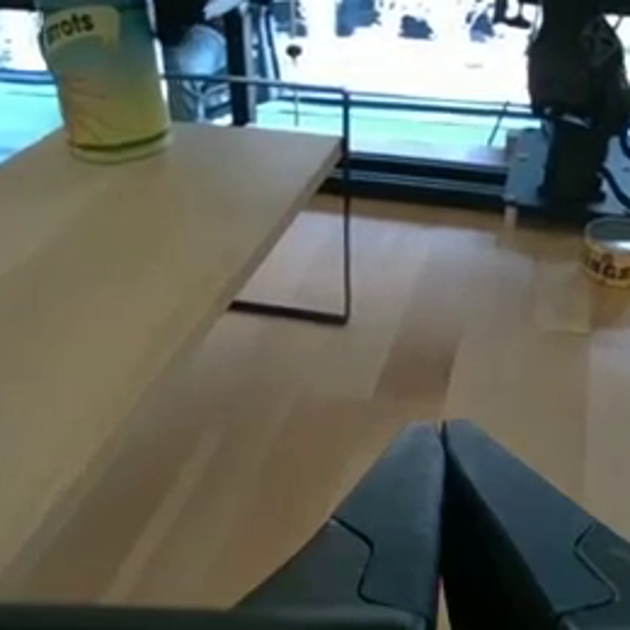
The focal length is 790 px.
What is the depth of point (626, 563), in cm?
6.6
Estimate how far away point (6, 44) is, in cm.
335.8
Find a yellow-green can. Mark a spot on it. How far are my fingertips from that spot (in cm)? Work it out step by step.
Where the fingertips would meet: pixel (434, 458), depth ≈ 11.0 cm
Yellow-green can: pixel (105, 56), depth ≈ 46.1 cm
Ahead = object depth - fingertip depth = 46.1 - 11.0 = 35.1 cm
Right of the fingertips ≈ -16.1 cm
Down from the fingertips ≈ -17.5 cm
Distance = √(ahead² + right² + down²) = √(35.1² + (-16.1)² + (-17.5)²) = 42.4 cm
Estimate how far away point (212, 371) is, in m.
0.556
